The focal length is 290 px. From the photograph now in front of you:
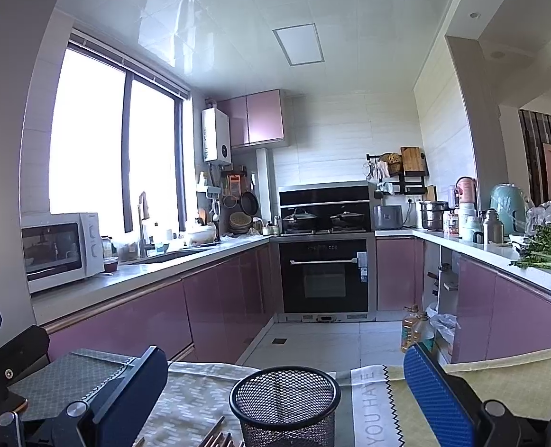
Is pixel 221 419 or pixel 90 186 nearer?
pixel 221 419

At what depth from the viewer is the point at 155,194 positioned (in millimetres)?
2140

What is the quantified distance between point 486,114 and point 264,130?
77.16 inches

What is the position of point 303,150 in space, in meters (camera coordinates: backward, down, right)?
(-2.920, -0.756, 0.282)

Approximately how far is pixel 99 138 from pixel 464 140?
7.540ft

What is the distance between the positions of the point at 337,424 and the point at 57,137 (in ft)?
5.540

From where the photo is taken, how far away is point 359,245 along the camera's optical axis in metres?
2.289

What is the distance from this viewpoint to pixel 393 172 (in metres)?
2.645

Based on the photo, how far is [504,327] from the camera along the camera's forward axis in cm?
66.6

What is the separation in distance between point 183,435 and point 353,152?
2.853 metres

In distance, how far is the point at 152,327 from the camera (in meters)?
0.941

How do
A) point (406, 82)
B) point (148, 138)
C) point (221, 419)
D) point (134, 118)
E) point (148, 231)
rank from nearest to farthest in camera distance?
point (221, 419) → point (148, 231) → point (134, 118) → point (148, 138) → point (406, 82)

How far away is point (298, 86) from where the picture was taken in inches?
105.06

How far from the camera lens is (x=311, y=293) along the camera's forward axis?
2.417m

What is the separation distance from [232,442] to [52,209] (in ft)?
4.766

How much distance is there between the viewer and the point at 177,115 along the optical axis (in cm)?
243.0

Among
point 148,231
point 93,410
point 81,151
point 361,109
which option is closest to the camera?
point 93,410

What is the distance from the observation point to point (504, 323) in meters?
0.672

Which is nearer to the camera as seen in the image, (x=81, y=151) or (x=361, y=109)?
(x=81, y=151)

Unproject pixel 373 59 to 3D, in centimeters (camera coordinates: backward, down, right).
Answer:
(-208.4, -141.6, 79.7)

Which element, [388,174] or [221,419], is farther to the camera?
[388,174]

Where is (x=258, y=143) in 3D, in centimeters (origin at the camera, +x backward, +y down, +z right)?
(-277.4, -78.8, -16.5)

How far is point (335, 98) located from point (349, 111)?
20.5 cm
